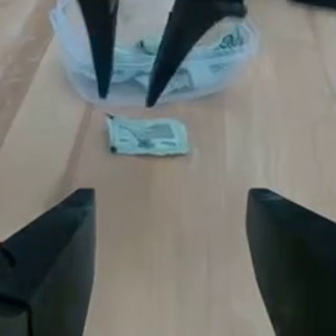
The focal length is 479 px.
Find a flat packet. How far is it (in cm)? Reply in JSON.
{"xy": [148, 135], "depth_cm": 31.4}
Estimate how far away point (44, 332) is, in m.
0.066
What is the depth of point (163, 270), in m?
0.246
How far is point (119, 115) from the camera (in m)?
0.325
